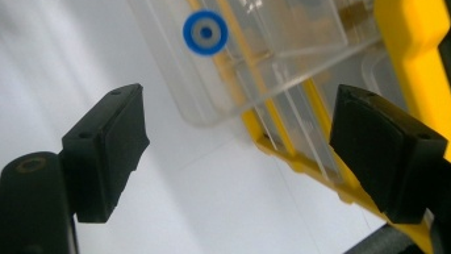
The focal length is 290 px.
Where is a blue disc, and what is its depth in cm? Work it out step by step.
Location: (204, 28)
Edges: (189, 16), (222, 49)
Size in the image = √((222 - 189)² + (49 - 16)²) = 47 px
Real size ≈ 2.8 cm
Depth = focal length × real size / size in the image = 290 × 2.8 / 47 = 17.3 cm
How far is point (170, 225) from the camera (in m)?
0.414
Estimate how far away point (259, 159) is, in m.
0.438
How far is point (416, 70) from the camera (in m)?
0.118
